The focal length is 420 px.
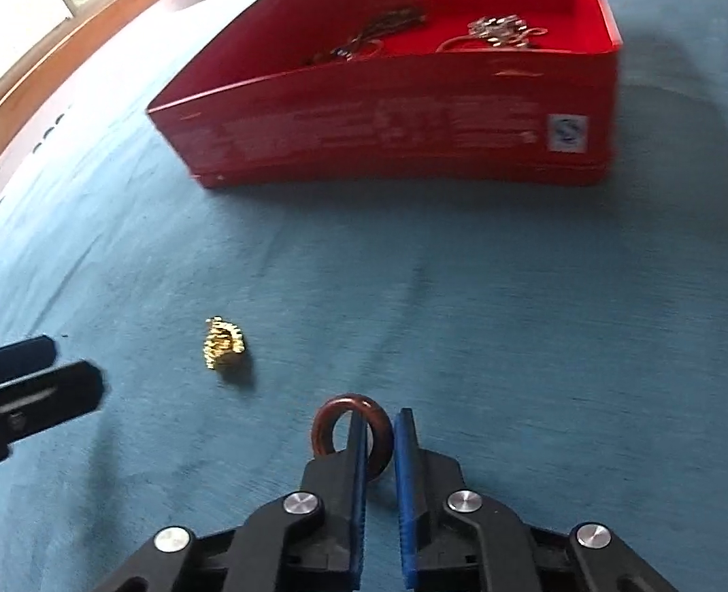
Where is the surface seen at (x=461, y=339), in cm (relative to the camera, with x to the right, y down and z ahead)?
(3.6, 1.6, 15.3)

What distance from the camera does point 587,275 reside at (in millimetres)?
148

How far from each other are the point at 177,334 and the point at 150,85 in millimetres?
428

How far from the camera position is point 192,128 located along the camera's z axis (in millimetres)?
208

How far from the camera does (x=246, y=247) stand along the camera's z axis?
214 millimetres

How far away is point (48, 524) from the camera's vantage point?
166mm

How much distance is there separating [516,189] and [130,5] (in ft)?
6.301

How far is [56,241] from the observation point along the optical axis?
312 mm

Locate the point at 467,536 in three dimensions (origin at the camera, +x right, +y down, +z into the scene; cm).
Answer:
(1.9, 4.5, 6.7)

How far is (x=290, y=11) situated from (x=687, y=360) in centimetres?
39.4

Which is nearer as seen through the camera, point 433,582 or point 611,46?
point 433,582

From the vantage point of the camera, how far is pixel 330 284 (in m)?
0.184

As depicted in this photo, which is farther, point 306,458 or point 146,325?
point 146,325

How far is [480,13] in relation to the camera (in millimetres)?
288

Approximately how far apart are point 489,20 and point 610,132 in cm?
19.2

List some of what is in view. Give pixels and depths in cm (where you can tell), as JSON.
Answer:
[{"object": "red box", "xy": [399, 130], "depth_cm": 17.6}, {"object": "window", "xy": [5, 1]}, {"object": "reddish-brown ring", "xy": [326, 424]}, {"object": "gold pendant", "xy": [222, 343], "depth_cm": 18.0}]

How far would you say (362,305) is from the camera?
0.569 ft

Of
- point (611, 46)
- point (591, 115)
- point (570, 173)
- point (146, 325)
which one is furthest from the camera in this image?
point (146, 325)
